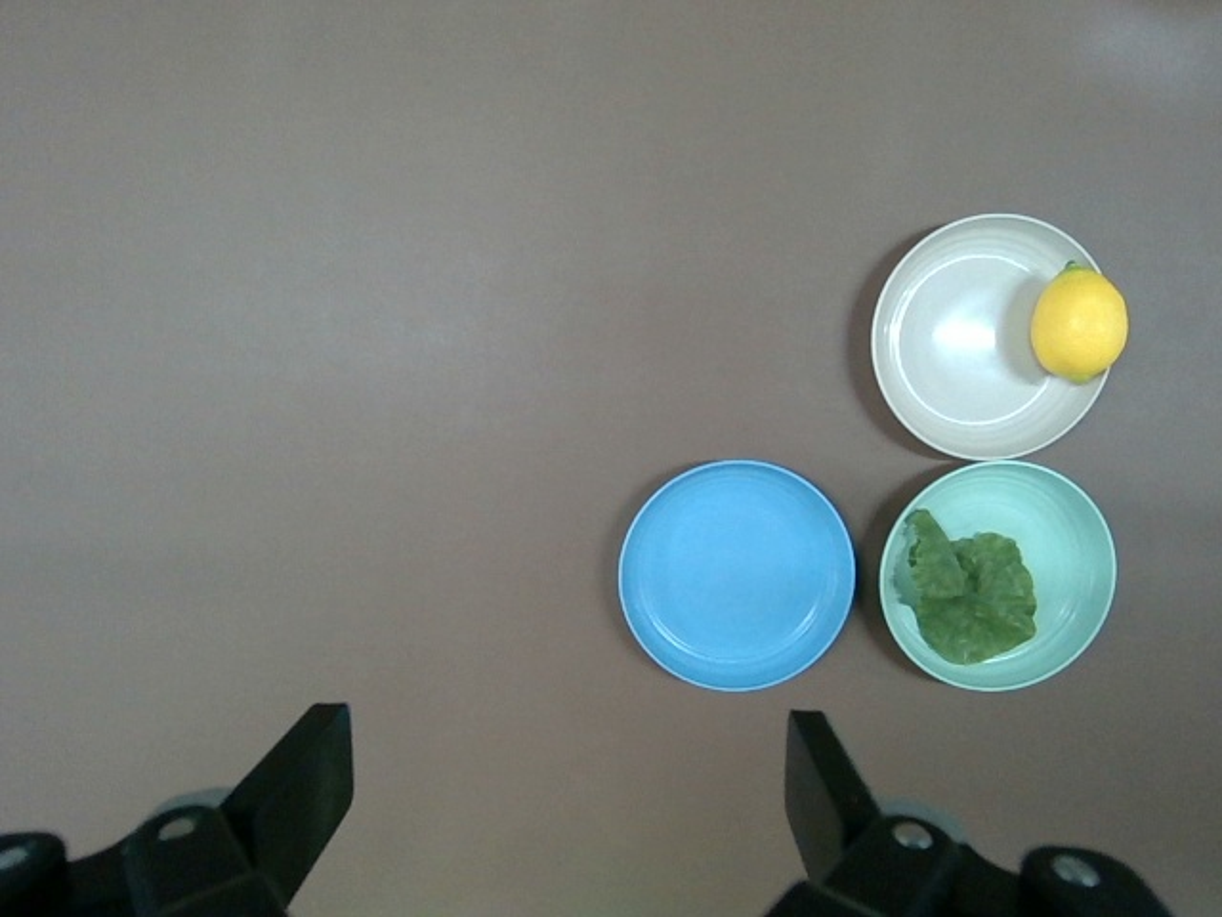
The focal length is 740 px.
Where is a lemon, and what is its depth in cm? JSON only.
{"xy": [1079, 319], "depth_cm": 55.1}
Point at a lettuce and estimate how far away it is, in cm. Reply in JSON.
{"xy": [974, 583], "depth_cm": 61.0}
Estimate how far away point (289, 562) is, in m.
0.65
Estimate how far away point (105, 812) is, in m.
0.68
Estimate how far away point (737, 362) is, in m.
0.62
